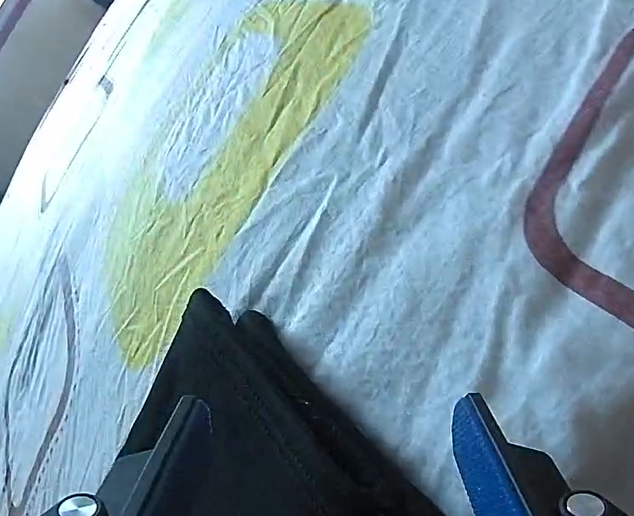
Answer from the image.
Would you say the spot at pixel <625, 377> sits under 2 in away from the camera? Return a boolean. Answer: false
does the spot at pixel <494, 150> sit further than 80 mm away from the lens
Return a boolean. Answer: true
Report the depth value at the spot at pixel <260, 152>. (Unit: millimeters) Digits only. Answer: 284
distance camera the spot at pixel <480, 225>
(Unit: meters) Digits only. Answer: 0.162
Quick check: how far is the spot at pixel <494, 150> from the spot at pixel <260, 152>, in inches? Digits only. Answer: 5.8
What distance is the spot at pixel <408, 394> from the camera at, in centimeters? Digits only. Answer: 15.5
